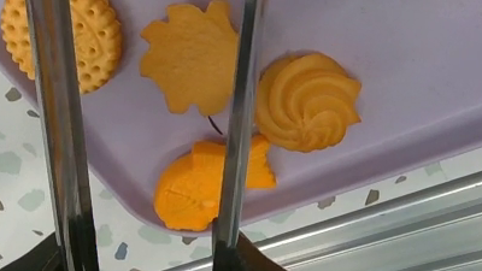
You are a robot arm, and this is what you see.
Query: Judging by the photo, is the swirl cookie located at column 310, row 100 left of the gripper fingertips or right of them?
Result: Right
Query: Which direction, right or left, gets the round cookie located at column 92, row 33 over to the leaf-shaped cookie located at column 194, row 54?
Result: Right
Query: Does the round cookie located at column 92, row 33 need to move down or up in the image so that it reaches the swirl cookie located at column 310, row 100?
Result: Down
